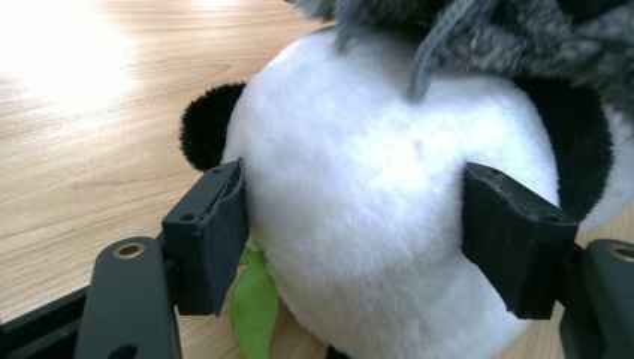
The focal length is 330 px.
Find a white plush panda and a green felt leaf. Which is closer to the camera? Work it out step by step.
White plush panda: at (355, 153), depth ≈ 10.8 cm
Green felt leaf: at (254, 299), depth ≈ 14.0 cm
Depths: 10.8 < 14.0
Closer to the camera: white plush panda
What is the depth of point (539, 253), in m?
0.065
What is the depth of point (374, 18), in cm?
11.5
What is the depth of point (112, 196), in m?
0.148
